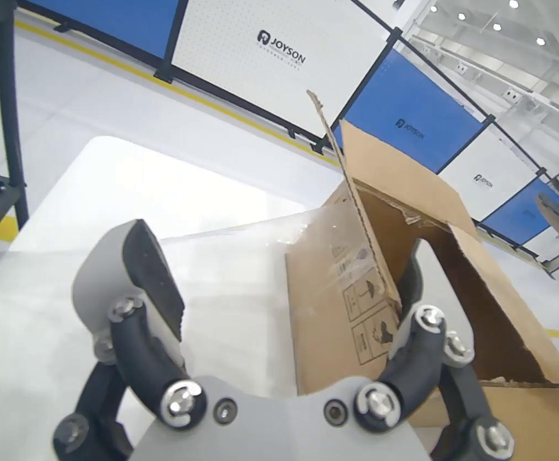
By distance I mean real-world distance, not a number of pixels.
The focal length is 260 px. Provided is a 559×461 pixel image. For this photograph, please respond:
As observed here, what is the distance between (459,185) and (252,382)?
365.8 cm

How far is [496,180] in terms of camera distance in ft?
10.17

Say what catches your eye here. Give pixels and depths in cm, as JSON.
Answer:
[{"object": "white tabletop", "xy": [153, 196], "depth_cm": 36.1}, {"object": "black rack", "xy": [5, 74], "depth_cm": 36.4}]

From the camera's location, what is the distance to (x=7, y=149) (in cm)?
44.1

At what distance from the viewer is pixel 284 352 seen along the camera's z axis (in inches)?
12.11

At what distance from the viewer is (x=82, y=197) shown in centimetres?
30.4

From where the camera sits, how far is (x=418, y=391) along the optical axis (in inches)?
2.46

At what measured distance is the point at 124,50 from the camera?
74.16 inches

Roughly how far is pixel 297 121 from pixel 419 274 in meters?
2.55

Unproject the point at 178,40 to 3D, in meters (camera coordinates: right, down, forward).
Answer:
(-0.759, -1.424, 1.886)

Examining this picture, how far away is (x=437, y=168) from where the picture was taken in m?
2.92

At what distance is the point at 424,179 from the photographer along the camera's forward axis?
43.2 cm

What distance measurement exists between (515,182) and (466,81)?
3.79m

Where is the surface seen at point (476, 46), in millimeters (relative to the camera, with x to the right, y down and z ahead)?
(4322, -4051, 5340)

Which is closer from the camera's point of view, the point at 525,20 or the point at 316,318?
the point at 316,318

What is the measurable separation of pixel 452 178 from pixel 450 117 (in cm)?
79.8

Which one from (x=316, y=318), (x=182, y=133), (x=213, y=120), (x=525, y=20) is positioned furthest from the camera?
(x=525, y=20)

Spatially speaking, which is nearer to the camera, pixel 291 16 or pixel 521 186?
pixel 291 16
